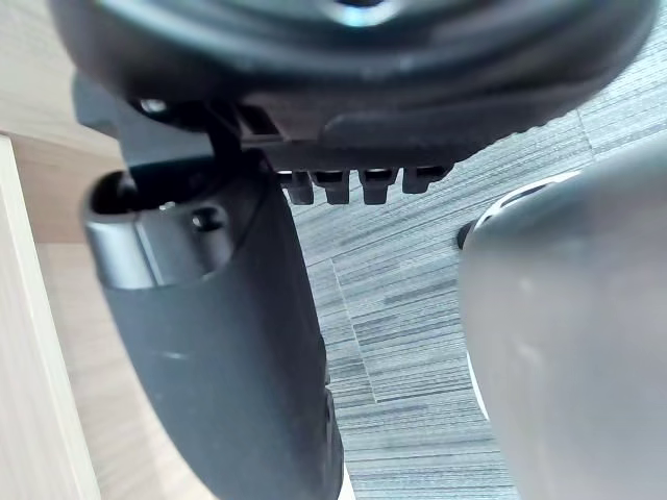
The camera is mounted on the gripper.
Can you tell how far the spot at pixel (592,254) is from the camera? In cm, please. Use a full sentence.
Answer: Along the camera's viewing axis, the spot at pixel (592,254) is 13.7 centimetres out.
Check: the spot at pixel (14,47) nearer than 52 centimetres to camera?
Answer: Yep.
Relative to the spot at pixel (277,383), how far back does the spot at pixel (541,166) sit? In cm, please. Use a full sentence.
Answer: The depth of the spot at pixel (541,166) minus the depth of the spot at pixel (277,383) comes out to 47.7 centimetres.
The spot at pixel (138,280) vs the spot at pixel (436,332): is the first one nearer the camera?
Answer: Yep.
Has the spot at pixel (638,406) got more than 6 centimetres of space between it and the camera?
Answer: Yep.
